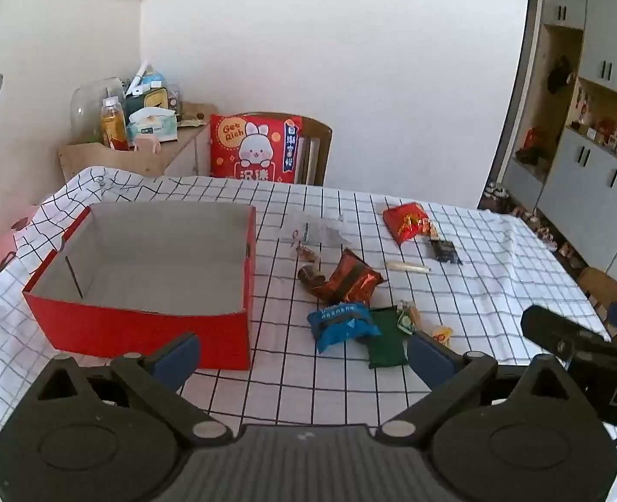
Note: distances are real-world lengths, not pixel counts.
Question: Judging from the image, how far is point 486,169 from point 224,165?
Answer: 118.6 centimetres

Question: Give the depth of point 441,180 relative to the camera.
Answer: 139.1 centimetres

Question: What's the 3D distance point 296,133 to point 298,78?
Answer: 22.8 centimetres

Question: Looking at this photo, what's the depth of point 298,78?
Answer: 113.6 centimetres

Question: i need the depth for point 296,133
Answer: 118.5 centimetres

Question: Which one is closer to the lens, point 123,24 or point 486,169, in this image?
Answer: point 123,24

